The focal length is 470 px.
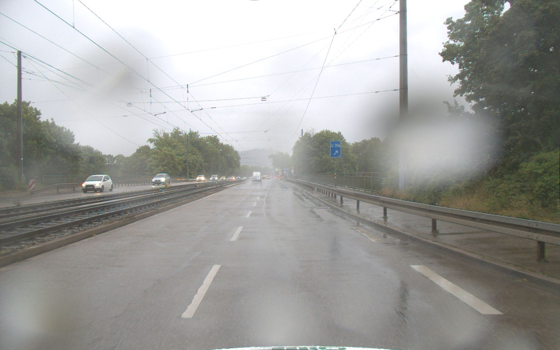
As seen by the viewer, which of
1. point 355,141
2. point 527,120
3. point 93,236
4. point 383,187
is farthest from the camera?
point 383,187

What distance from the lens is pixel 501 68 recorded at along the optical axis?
15.7 meters

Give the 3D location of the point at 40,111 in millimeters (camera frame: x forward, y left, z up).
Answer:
(51055, 26432, 6261)

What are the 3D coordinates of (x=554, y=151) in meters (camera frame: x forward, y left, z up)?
(14.22, -8.16, 0.60)

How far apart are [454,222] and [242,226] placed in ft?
19.5

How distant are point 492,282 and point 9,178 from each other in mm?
42562

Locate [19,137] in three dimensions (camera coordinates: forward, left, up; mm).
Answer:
(43604, 24557, 3028)

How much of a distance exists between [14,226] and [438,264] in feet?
34.7

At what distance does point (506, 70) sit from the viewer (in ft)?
54.1

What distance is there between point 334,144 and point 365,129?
2045mm

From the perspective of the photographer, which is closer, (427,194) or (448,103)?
(427,194)

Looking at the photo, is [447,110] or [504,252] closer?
[504,252]

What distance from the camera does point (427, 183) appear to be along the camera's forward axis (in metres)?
22.5

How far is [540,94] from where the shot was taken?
14896 millimetres

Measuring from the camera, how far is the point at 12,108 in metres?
43.9

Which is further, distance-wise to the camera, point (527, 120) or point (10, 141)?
point (10, 141)

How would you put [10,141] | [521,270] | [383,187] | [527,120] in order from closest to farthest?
[521,270] < [527,120] < [383,187] < [10,141]

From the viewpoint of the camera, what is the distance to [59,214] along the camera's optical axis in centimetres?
1529

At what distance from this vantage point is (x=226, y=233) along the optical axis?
40.3 feet

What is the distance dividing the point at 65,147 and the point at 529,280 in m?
54.8

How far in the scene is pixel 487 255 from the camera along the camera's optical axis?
8507mm

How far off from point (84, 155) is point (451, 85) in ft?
151

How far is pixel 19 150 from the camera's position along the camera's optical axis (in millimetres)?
44481
